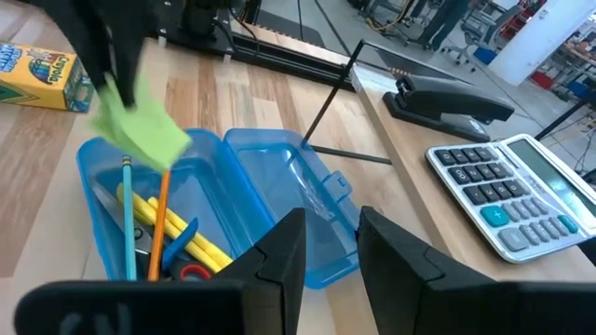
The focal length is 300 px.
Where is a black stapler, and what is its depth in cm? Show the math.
Position in the image: (435, 102)
Edges: (440, 130), (455, 81)
Size in pixels = sqrt((455 - 440)**2 + (130 - 81)**2) = 51 px
Real size ~ 5.7 cm
Distance from the camera = focal length * real size / size in pixels = 300 * 5.7 / 51 = 33.5 cm
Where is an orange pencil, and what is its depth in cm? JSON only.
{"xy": [162, 205], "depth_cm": 27.9}
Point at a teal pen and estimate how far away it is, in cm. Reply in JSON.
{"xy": [127, 173], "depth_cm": 28.2}
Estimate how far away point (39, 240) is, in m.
0.24
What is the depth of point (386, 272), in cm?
7.5
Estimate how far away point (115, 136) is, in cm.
22.4
